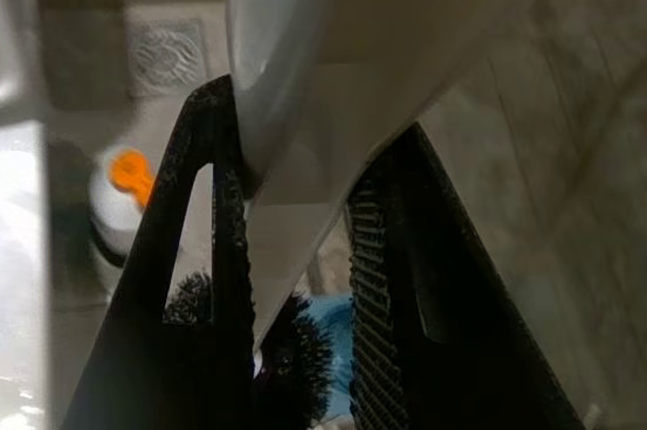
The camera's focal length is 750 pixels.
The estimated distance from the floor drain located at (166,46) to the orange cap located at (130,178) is 38.1 centimeters.
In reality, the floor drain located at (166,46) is 9.3 centimeters wide.
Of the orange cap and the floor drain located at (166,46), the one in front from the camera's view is the orange cap.
